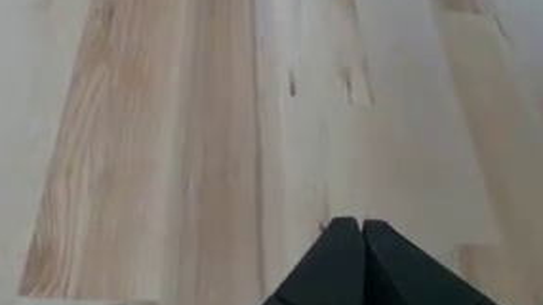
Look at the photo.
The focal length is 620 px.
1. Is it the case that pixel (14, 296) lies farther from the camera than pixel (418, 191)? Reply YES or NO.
NO.
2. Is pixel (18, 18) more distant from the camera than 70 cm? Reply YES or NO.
NO.
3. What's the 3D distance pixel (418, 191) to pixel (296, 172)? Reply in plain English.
Just about 5.0 cm.
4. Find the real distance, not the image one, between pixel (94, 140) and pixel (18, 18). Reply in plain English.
They're about 7.6 cm apart.
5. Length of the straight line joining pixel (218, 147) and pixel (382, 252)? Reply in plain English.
Straight line: 16.4 cm.
